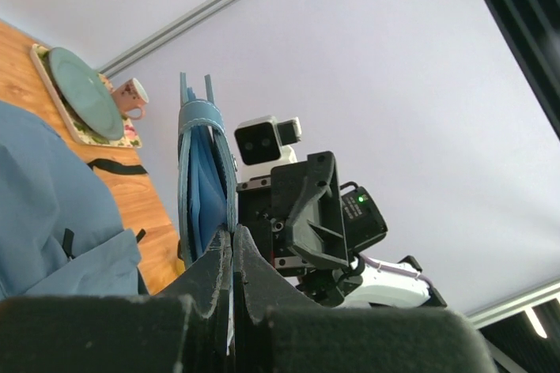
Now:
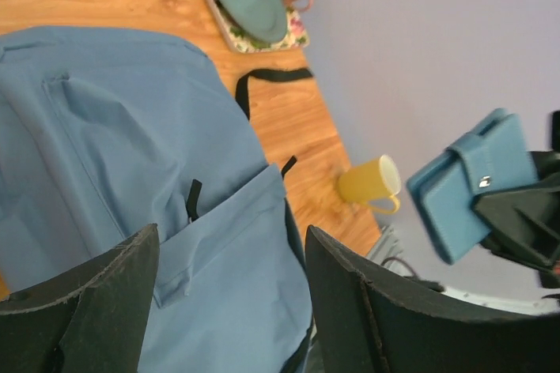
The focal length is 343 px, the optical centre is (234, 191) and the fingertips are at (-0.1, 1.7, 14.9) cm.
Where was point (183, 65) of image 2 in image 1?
[45, 136]
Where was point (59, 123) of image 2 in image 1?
out of view
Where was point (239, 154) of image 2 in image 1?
[102, 215]
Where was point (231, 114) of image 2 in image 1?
[93, 181]
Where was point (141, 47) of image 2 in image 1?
[6, 113]
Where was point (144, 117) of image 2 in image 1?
[24, 164]
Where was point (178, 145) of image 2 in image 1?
[53, 195]
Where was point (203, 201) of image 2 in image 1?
[76, 246]
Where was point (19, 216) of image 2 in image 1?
out of view
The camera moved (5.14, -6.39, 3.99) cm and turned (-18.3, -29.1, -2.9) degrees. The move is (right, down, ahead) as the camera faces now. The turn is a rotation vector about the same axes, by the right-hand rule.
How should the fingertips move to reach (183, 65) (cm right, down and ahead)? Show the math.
Match in image 1: (45, 136)
Lens distortion: small
Corrected for the turn = (45, 136) rotated by (18.3, 29.1, 2.9) degrees = (234, 22)
Parallax in x = 234 - 183 = 51 px
Pixels from centre = 234 - 234 = 0 px
Depth = (focal length · move right - pixels from centre · move ahead) / parallax = (343 · 5.14 - 0 · 3.99) / 51 = (1763.02 - 0) / 51 = 1763.02 / 51 = 34.6 cm
Right of the camera = (x - centre x) · depth / focal length = (183 - 234) · 34.6 / 343 = -5.1 cm
Down from the camera = (y - centre y) · depth / focal length = (65 - 191) · 34.6 / 343 = -12.7 cm
From the fingertips = (right, down, depth) - fingertips = (-5.1, -12.7, 34.6) - (-0.1, 1.7, 14.9) = (-5.0, -14.4, 19.7) cm
Would closing now pinch that exact spot? no
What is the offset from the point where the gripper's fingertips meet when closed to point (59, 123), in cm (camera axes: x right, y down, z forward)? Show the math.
Match in image 1: out of view, so can't triangulate
Depth by eye ≈ 22.4 cm
Right of the camera = (x - centre x) · depth / focal length = (59 - 234) · 22.4 / 343 = -11.4 cm
Down from the camera = (y - centre y) · depth / focal length = (123 - 191) · 22.4 / 343 = -4.4 cm
From the fingertips = (right, down, depth) - fingertips = (-11.4, -4.4, 22.4) - (-0.1, 1.7, 14.9) = (-11.3, -6.1, 7.5) cm
Would closing now pinch that exact spot? no
